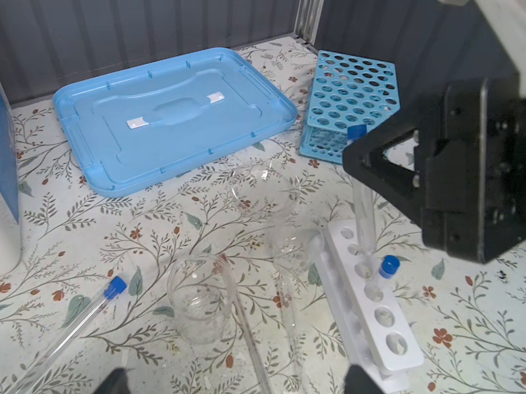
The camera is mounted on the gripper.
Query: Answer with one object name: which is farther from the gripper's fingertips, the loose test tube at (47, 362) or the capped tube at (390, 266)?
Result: loose test tube
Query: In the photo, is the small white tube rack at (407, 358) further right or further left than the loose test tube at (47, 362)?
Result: right
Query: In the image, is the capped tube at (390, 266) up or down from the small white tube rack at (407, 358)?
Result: up
